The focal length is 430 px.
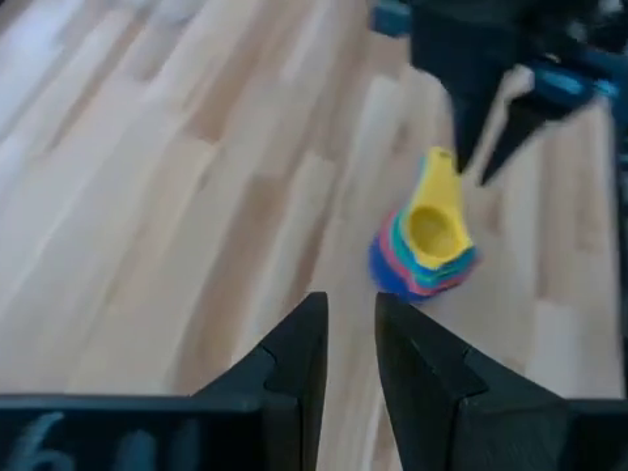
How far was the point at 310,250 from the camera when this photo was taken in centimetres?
40.3

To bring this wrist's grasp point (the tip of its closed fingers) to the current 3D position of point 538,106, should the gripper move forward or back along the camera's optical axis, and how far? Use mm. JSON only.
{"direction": "forward", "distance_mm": 115}

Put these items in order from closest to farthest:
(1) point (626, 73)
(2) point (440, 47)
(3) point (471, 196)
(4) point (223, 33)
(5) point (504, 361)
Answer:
(1) point (626, 73)
(2) point (440, 47)
(5) point (504, 361)
(3) point (471, 196)
(4) point (223, 33)

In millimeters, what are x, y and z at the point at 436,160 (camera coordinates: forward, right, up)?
(392, 113, 70)

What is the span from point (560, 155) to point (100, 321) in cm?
53.7

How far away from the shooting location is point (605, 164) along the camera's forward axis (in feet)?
1.73

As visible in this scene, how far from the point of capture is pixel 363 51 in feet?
1.75

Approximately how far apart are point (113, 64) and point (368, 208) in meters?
0.31

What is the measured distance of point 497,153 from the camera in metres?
0.26

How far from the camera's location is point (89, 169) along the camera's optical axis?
0.40 metres

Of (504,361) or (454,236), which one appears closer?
(454,236)

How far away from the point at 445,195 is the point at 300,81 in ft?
0.76

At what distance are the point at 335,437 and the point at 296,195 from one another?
223 millimetres

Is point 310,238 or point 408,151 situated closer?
point 310,238

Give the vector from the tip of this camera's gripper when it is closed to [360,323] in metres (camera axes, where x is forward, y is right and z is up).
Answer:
(0.271, 0.031, -0.059)

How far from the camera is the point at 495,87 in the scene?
0.26m

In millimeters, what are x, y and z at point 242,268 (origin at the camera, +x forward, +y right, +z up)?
(383, -64, -30)

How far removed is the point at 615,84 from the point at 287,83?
35.3cm

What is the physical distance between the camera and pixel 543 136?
20.72 inches

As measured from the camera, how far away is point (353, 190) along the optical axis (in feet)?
1.44

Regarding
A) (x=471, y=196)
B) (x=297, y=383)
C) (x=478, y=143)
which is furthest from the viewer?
(x=471, y=196)

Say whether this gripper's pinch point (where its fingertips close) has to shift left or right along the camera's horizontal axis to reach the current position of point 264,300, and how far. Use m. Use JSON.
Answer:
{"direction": "left", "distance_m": 0.054}

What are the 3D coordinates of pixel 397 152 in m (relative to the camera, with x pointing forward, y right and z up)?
(0.472, 0.092, 0.092)

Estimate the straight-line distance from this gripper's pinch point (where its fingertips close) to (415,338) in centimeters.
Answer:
3.2

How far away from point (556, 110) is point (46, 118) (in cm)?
43.4

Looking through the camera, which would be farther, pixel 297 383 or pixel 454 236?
pixel 454 236

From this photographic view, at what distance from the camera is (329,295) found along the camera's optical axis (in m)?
0.39
